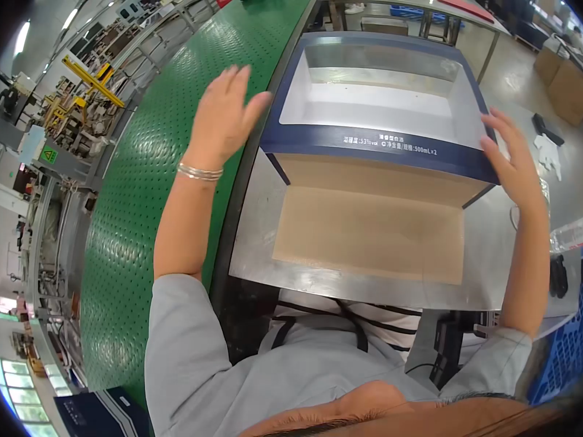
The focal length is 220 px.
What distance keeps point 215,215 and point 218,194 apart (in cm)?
5.3

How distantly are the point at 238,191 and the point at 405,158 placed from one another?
363 mm

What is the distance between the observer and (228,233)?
1.592 ft

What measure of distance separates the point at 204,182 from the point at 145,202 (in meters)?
0.47

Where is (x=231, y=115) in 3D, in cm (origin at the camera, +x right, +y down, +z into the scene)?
(-7.7, -13.2, 25.9)

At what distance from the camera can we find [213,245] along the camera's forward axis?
47.9 cm

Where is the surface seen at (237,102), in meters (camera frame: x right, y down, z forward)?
(-0.072, -0.152, 0.261)

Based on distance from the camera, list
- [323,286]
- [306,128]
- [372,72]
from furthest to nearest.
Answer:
[372,72]
[323,286]
[306,128]

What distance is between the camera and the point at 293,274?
42.6 centimetres

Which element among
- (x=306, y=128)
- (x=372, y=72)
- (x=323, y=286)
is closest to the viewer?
(x=306, y=128)

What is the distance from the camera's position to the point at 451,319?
770 mm

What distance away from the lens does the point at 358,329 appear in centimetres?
44.2

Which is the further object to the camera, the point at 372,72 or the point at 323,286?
the point at 372,72

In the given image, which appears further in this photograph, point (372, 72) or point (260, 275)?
point (372, 72)

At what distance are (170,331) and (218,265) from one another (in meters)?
0.24

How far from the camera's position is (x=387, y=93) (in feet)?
1.57

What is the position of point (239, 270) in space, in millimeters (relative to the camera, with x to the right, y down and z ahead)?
(-111, 110, 455)

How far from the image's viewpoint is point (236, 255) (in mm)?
468

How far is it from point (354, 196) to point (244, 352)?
0.48 metres

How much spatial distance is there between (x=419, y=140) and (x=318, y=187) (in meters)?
0.23

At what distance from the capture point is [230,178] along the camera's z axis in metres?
0.52

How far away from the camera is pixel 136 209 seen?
0.60 m
